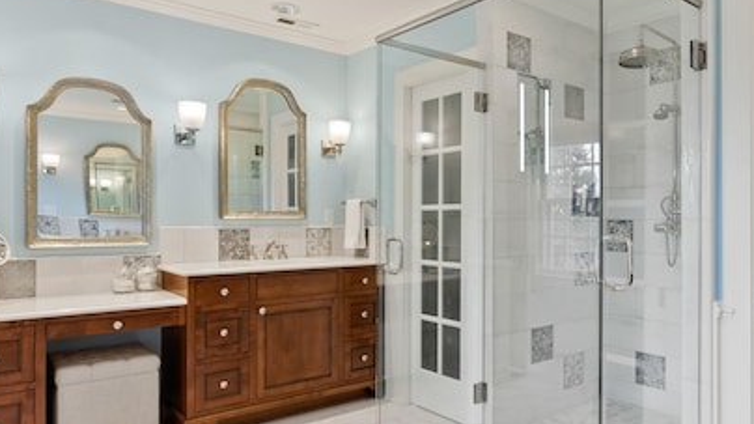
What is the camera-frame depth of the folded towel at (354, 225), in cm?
414.5
